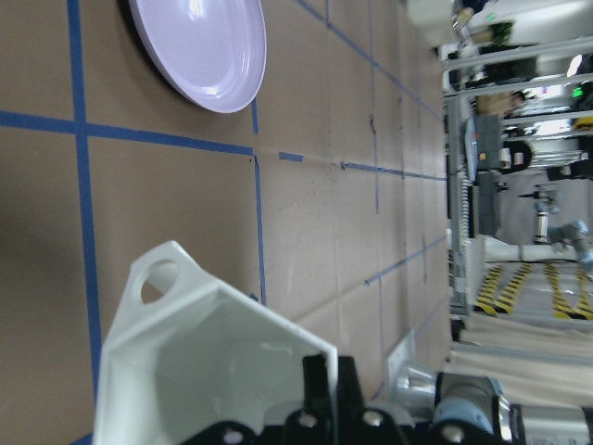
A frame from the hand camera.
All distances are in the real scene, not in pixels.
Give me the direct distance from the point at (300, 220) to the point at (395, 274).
About 52.8 cm.
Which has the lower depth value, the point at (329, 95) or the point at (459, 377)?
The point at (329, 95).
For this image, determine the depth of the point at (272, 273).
About 56.4 cm.
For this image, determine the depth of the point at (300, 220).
About 63.7 cm.
